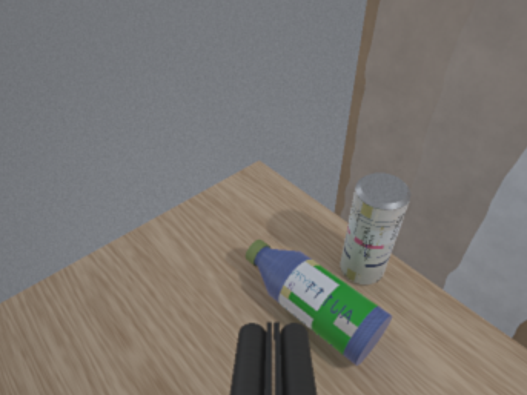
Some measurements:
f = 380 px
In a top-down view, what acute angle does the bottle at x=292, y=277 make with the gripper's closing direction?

44°

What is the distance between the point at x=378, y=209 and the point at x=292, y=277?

11 cm

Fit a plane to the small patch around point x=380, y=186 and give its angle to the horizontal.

0°

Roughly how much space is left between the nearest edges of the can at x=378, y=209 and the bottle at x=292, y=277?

3 cm

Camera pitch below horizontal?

43°

